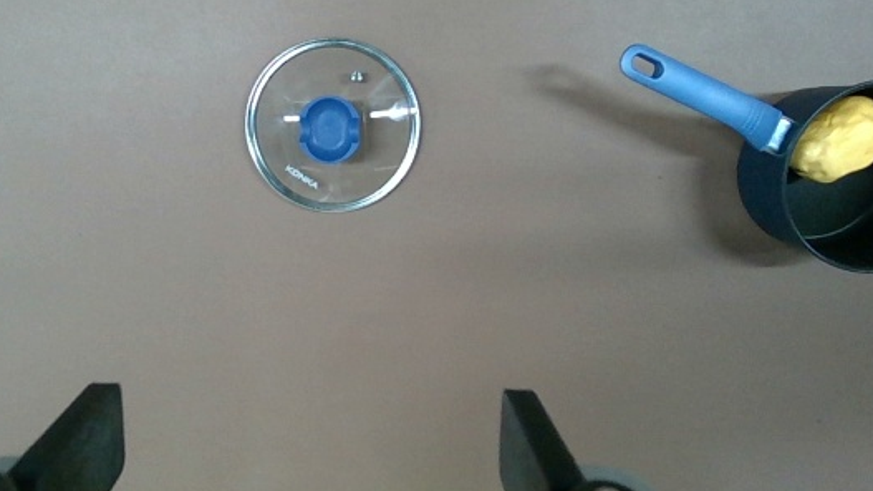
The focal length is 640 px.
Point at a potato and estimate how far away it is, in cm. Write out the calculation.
Pixel: (837, 136)
Opposite edges: (834, 103), (834, 181)
Apparent size = 181 - 103 = 78 px
Physical size ≈ 7.2 cm
Depth = focal length × physical size / apparent size = 640 × 7.2 / 78 = 59.1 cm
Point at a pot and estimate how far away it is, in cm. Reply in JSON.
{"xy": [820, 213], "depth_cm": 63.3}
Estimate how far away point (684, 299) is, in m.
0.659
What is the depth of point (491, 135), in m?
0.641
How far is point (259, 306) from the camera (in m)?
0.670
